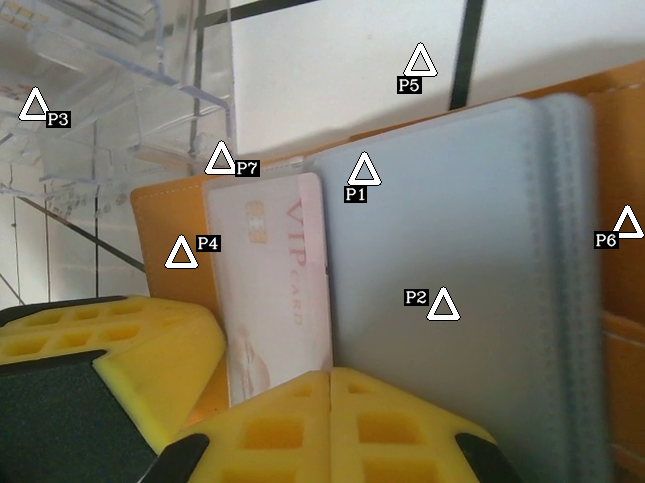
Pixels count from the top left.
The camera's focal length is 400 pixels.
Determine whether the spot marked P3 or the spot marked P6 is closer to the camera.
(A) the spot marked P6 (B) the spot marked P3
A
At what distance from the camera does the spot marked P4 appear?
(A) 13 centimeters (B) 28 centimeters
A
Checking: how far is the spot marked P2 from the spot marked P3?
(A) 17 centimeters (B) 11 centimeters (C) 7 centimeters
A
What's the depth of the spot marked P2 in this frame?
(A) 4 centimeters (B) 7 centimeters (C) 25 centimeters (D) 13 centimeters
B
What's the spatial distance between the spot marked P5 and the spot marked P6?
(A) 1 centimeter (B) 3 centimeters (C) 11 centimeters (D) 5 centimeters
D
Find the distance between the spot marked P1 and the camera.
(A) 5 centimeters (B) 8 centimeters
B
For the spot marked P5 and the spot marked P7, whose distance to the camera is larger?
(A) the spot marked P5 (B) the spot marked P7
B
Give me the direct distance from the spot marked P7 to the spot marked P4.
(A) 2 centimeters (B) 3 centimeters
B
